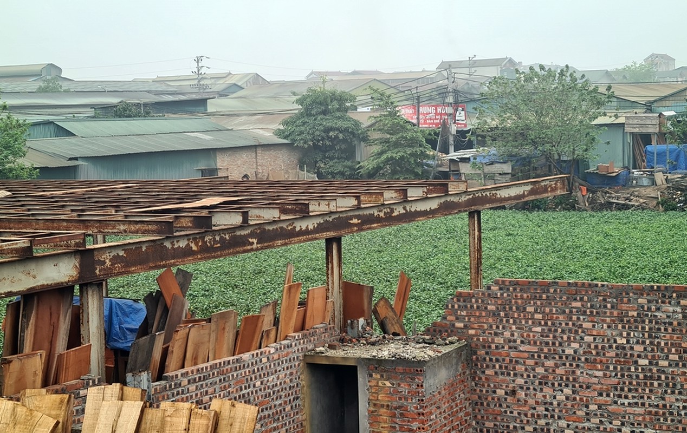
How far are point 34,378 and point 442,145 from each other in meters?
36.6

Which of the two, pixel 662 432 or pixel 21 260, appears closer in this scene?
pixel 21 260

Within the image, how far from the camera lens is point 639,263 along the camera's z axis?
69.1 ft

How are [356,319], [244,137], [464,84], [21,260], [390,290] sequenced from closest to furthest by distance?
[21,260] → [356,319] → [390,290] → [244,137] → [464,84]

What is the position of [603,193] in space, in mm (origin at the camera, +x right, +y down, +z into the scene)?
(9709, -859, 33750)

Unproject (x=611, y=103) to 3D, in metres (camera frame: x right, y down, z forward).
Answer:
(12.60, -5.33, 42.47)

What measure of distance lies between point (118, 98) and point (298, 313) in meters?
52.4

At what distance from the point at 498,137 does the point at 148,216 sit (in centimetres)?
2860

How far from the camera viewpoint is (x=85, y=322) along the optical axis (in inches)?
289

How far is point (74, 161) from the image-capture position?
32812mm

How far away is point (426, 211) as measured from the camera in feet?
37.3

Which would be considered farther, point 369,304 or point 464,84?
point 464,84

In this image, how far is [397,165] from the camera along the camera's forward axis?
3891 cm

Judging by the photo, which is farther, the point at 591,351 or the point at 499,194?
the point at 499,194

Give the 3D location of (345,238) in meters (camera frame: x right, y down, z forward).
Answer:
(0.06, 0.71, 28.61)

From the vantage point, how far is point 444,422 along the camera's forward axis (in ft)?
32.0

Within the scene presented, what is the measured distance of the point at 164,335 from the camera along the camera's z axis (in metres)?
8.54

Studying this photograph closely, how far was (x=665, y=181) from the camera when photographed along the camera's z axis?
3294cm

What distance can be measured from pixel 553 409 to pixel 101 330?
16.7ft

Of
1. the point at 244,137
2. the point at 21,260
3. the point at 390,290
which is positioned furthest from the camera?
the point at 244,137

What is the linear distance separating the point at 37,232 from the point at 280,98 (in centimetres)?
6324

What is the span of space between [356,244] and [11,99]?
3543cm

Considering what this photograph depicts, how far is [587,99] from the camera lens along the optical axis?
34.9 meters
